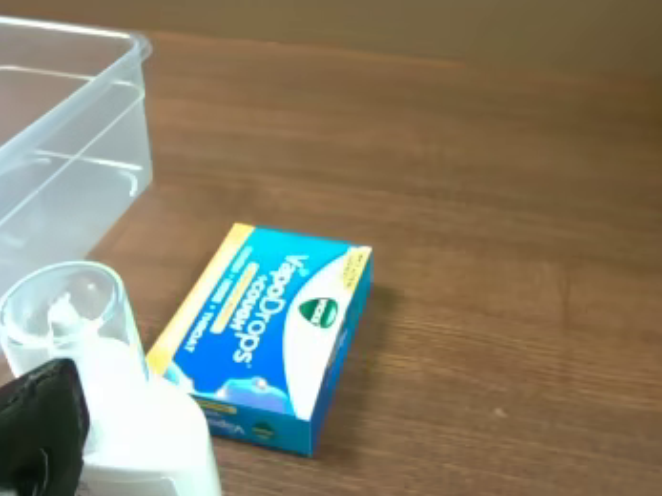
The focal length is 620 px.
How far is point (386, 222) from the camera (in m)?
0.405
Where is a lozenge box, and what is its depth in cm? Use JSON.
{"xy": [248, 348], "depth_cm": 27.8}
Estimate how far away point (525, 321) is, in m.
0.340
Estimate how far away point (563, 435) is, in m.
0.284
